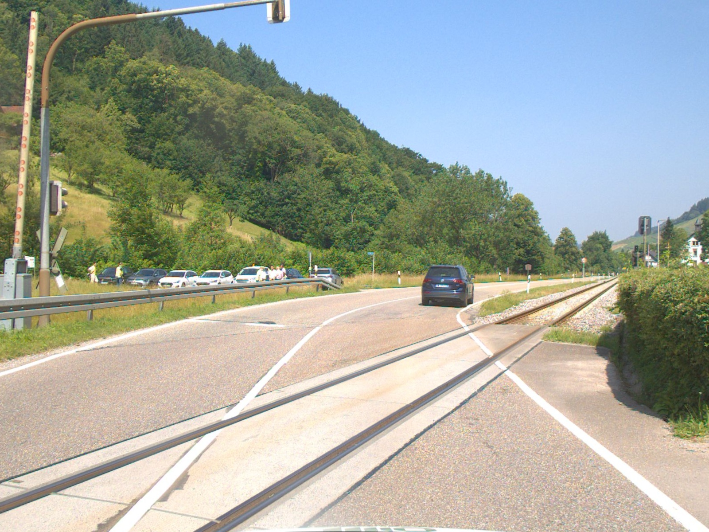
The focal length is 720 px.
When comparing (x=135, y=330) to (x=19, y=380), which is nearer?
(x=19, y=380)

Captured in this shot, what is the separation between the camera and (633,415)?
7118 mm

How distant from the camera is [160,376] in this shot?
917 cm

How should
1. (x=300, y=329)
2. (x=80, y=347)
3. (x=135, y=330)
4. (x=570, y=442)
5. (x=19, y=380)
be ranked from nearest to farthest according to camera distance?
(x=570, y=442), (x=19, y=380), (x=80, y=347), (x=135, y=330), (x=300, y=329)

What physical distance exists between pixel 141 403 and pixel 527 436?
3.90m

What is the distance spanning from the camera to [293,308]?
2217 cm

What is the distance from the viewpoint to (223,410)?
7.13 m

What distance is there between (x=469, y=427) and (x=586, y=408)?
1592mm

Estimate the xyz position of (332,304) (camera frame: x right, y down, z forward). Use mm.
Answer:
(-766, 1285, 24814)

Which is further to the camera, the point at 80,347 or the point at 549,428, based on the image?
the point at 80,347

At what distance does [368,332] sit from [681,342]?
27.9ft

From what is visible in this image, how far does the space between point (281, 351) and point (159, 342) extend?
2346 millimetres

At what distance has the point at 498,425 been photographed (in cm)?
671

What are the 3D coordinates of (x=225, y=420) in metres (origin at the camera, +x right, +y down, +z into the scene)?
(-1.24, 1.41, 6.86)

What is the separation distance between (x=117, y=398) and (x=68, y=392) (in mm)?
569

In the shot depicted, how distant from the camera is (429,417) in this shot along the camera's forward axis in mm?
6943

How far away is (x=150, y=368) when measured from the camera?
9.70 m

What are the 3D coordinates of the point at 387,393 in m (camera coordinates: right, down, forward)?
(0.38, 1.39, 8.25)

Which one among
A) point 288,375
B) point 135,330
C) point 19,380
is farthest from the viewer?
point 135,330

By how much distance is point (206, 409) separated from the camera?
23.8ft

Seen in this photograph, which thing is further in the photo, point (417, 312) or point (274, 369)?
point (417, 312)

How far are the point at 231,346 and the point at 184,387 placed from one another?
12.4 feet

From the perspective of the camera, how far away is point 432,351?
486 inches
